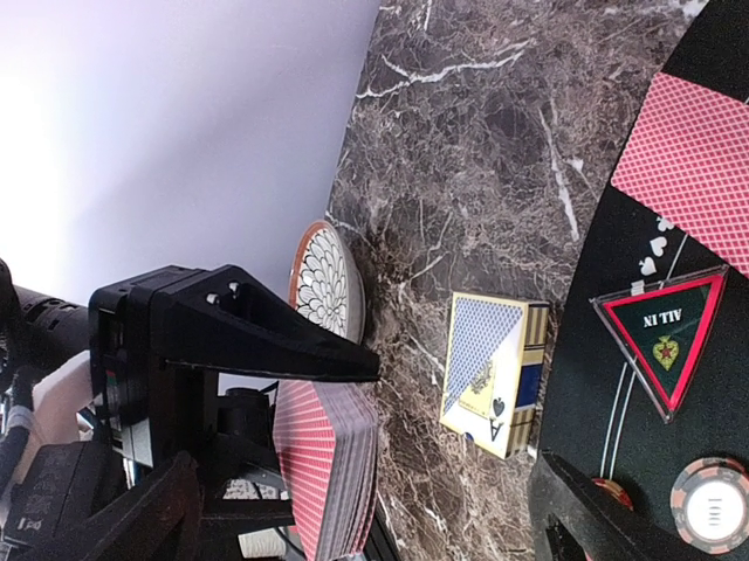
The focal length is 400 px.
The forward offset of the triangular all-in marker from the gripper's fingertips along the approach axis is 57 millimeters.
The in-plane displacement between the gripper axis and the triangular all-in marker amounts to 127 millimeters to the right and 11 millimeters up.
